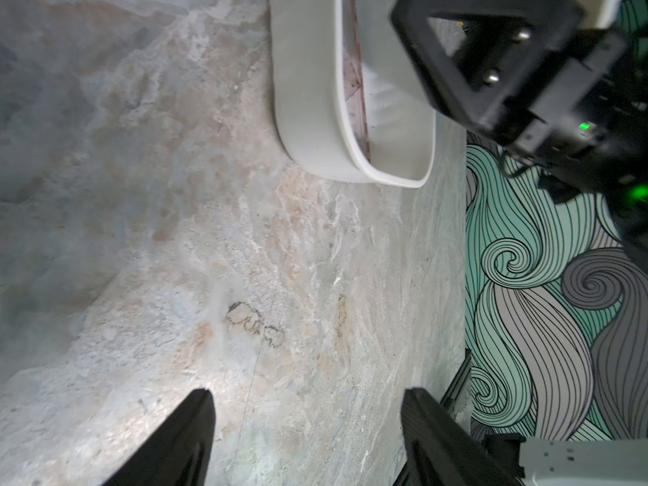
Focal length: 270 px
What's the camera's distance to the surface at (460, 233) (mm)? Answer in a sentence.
The distance between the lens and the surface at (460, 233) is 641 mm.
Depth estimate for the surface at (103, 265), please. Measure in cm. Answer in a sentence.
The distance between the lens and the surface at (103, 265) is 11.8 cm.
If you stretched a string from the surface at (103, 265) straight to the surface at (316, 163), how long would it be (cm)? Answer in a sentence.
Between the surface at (103, 265) and the surface at (316, 163), the distance is 13.6 cm.
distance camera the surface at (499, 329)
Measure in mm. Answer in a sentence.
The surface at (499, 329) appears at a camera distance of 724 mm.
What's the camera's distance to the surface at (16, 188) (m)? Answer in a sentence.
The surface at (16, 188) appears at a camera distance of 0.096 m.
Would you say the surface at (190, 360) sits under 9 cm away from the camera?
No
